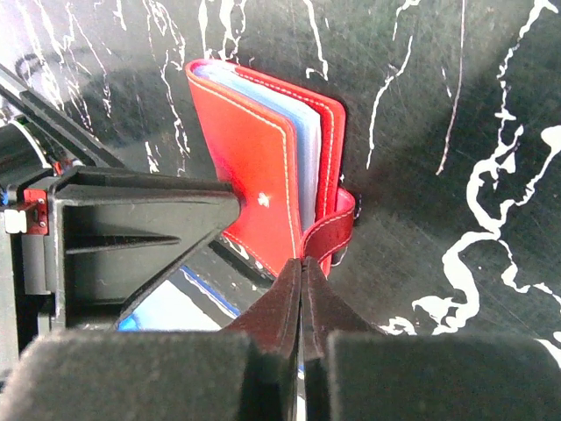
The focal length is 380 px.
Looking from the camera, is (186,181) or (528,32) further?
(186,181)

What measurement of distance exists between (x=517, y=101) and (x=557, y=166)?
0.076 ft

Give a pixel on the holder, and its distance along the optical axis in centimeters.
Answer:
[259,149], 15.9 centimeters

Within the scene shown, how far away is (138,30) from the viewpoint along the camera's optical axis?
20.8 cm

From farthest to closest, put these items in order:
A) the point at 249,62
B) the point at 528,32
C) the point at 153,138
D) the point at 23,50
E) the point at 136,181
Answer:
the point at 23,50
the point at 153,138
the point at 136,181
the point at 249,62
the point at 528,32

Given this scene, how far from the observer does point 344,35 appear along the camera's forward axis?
13.1cm

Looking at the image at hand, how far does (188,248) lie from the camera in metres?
0.19

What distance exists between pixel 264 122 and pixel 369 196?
0.182ft

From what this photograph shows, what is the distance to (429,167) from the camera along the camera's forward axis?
136 millimetres

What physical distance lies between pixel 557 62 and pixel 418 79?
3.9 centimetres

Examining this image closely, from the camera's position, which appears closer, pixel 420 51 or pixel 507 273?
pixel 420 51

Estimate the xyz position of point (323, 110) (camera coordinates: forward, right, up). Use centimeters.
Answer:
(14.7, 1.7, 3.8)

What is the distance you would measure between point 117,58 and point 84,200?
11.9 cm

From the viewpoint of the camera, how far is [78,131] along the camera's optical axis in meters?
0.35

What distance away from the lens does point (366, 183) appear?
0.16 metres

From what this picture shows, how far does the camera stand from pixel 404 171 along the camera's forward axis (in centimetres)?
14.4

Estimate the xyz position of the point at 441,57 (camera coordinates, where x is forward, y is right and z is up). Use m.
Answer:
(0.113, 0.049, 0.047)

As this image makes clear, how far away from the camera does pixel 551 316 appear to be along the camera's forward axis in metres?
0.14
